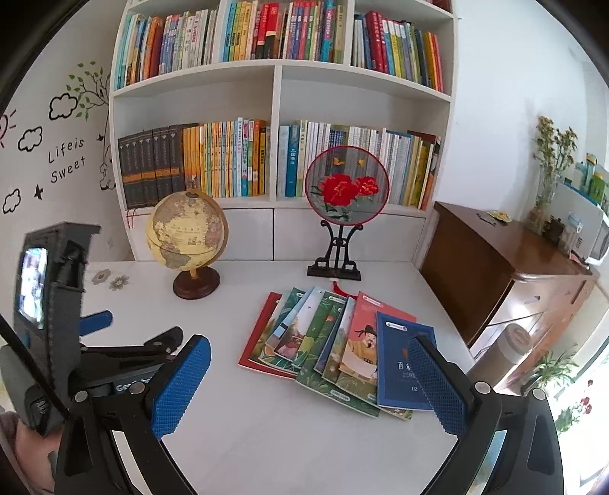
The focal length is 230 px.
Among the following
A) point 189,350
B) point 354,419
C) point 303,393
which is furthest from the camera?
point 303,393

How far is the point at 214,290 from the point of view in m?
0.595

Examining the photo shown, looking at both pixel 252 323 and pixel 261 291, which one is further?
pixel 261 291

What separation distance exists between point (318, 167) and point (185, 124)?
0.415 meters

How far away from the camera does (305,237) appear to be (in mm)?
696

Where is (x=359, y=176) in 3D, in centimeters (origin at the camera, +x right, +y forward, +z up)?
(12.3, 51.8, 22.4)

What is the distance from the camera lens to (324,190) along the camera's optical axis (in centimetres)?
55.3

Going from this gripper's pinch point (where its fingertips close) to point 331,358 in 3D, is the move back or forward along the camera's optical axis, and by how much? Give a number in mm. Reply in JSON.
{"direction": "forward", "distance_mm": 276}

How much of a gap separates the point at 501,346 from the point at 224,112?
3.074ft

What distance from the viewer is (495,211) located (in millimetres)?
667

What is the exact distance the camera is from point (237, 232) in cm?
66.5

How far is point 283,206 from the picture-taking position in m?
0.633

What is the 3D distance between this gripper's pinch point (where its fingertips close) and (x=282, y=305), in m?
0.428

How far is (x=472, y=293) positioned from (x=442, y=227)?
24.4cm

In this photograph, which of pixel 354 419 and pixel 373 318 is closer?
pixel 354 419

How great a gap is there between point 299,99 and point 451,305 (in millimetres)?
798

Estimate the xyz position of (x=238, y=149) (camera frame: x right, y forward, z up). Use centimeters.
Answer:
(-18.9, 56.2, 33.2)

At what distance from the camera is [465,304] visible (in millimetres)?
527

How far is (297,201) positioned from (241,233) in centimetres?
18.9

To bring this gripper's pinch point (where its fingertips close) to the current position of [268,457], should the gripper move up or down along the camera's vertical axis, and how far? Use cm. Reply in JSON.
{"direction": "down", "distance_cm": 25.8}

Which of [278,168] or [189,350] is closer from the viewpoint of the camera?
[189,350]

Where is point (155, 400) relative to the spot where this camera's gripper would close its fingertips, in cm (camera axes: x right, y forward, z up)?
(-5.4, -7.0, -0.9)

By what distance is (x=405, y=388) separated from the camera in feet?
1.227

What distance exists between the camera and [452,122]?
0.495 metres

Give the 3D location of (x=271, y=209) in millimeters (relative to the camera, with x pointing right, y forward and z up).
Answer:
(-100, 635, 170)

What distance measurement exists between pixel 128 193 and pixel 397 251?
35.65 inches

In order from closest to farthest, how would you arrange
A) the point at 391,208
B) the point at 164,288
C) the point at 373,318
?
the point at 373,318, the point at 164,288, the point at 391,208
